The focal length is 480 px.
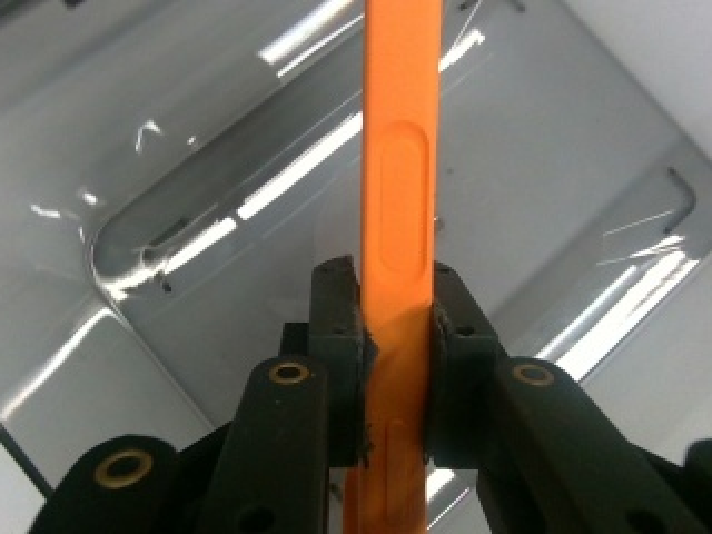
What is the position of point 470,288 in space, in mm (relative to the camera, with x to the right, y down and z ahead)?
(45, 8, 191)

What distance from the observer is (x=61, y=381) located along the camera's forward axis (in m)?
0.170

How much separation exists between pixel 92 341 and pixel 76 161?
2.71 inches

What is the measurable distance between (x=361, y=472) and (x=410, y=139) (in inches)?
2.34

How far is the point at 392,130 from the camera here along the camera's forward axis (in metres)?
0.083

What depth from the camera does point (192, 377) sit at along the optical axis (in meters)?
0.174

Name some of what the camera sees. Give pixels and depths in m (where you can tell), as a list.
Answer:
- orange slab (401,188): 0.084 m
- clear bin (92,167)

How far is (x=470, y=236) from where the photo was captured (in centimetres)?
19.3

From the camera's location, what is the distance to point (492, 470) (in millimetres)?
76

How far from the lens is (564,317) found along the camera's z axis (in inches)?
7.61

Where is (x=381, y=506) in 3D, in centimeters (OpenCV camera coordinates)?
(0.5, 4.3, 8.7)

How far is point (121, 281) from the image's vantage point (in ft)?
0.578

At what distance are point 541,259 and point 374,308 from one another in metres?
0.131

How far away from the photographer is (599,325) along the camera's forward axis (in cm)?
19.5

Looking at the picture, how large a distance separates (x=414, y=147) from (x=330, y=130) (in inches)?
4.58

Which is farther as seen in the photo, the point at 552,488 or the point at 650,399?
the point at 650,399

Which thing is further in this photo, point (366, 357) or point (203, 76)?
point (203, 76)

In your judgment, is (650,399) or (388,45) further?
(650,399)
